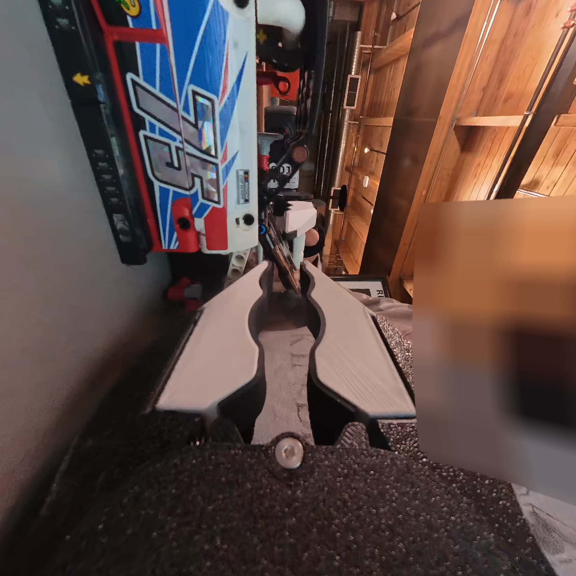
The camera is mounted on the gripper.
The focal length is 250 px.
distant one of the point at (x=557, y=555), the point at (x=521, y=138): The point at (x=521, y=138)
the point at (x=533, y=127) camera depth: 2202 millimetres
the point at (x=246, y=158) depth estimate: 93 millimetres
distance from camera to the point at (x=234, y=21): 73 millimetres
